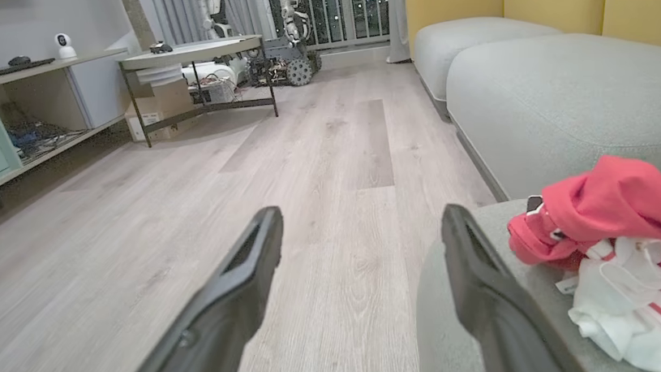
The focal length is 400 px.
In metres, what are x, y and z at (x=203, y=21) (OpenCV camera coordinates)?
(-1.008, -1.311, 3.227)

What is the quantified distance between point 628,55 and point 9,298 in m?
1.74

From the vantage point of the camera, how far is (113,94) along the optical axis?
2216mm

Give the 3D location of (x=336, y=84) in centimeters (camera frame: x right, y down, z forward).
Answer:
(4.4, -74.4, 294.6)

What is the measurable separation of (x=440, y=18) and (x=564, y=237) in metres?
2.64

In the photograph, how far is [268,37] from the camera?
3.60m

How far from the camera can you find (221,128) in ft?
7.69

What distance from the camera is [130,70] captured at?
204.8 cm

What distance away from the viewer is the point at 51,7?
2282mm

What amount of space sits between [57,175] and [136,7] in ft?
4.04

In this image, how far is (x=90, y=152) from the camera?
2.38 m

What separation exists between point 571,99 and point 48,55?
255.3 centimetres

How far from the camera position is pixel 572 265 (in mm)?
320

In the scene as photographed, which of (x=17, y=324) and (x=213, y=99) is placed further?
(x=213, y=99)

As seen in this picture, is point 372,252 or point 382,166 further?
point 382,166

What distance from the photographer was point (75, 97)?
6.564 ft

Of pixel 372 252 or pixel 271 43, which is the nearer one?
pixel 372 252

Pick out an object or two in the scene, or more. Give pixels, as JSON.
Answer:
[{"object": "small table", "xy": [209, 49]}]
